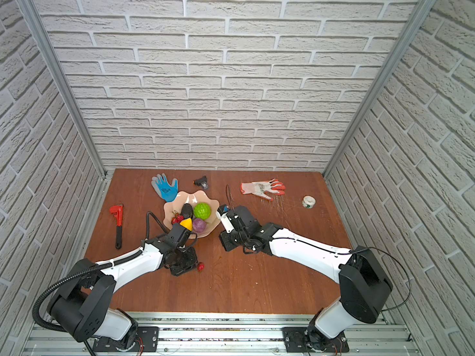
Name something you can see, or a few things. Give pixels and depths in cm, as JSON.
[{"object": "green bumpy fake fruit", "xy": [202, 211], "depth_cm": 99.4}, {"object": "white red work glove", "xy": [263, 189], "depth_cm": 117.7}, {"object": "black small relay part", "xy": [202, 182], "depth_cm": 118.7}, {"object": "blue work glove", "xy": [167, 192], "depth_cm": 114.4}, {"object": "white tape roll", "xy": [309, 201], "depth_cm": 110.5}]
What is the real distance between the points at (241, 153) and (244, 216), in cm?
59.7
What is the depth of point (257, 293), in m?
0.858
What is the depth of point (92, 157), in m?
1.153
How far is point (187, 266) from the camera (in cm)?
78.1
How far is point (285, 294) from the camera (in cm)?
85.9
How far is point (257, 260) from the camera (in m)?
0.940
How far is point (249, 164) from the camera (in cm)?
125.6
